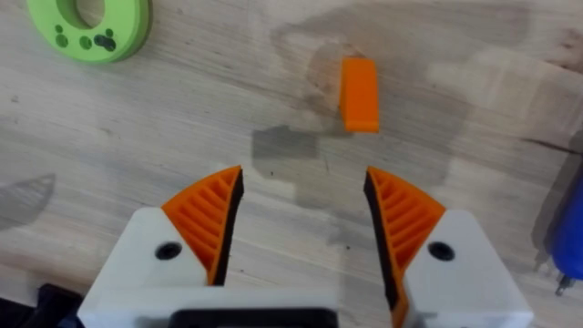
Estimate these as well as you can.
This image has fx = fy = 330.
From where the picture was taken, the table at pixel <182, 164> is about twelve inches away.
The distance from the camera to the spot at pixel <120, 167> comes out to twelve inches.
Comparing how far the spot at pixel <113, 230> and the spot at pixel <567, 46> are from the camera, the farther is the spot at pixel <113, 230>.
